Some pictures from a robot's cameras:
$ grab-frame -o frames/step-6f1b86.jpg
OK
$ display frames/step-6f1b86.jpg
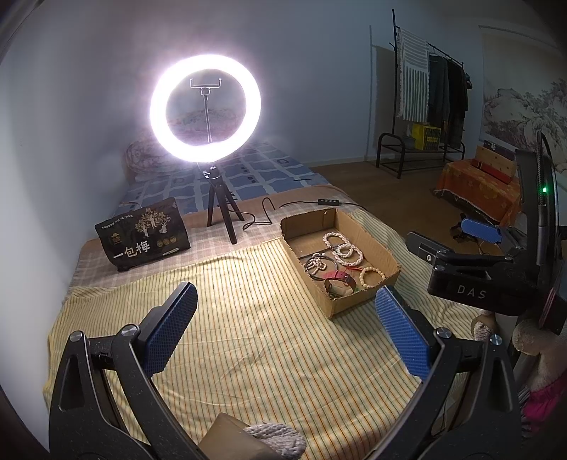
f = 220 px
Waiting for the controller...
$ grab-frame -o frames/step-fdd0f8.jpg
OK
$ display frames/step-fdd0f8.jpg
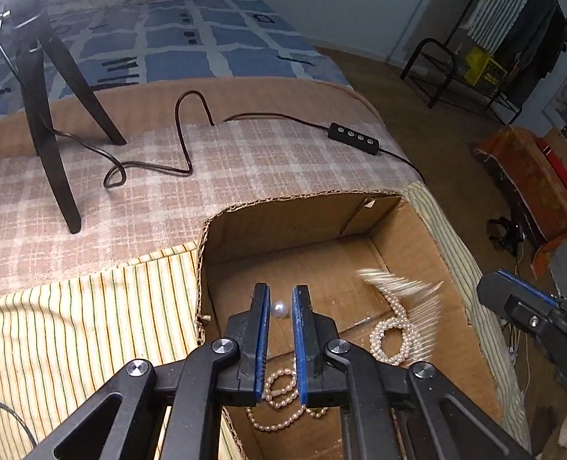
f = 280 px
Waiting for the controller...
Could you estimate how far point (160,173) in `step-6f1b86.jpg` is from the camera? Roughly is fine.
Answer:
111cm
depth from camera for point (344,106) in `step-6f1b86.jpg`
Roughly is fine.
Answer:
185cm
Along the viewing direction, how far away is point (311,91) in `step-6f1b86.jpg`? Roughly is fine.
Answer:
168cm
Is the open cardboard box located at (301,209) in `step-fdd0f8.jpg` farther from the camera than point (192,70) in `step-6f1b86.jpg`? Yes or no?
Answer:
no
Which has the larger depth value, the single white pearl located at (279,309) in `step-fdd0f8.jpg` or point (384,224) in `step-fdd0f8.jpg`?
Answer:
point (384,224) in `step-fdd0f8.jpg`
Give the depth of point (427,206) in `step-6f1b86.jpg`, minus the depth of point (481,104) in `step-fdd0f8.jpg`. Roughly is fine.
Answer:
-62cm
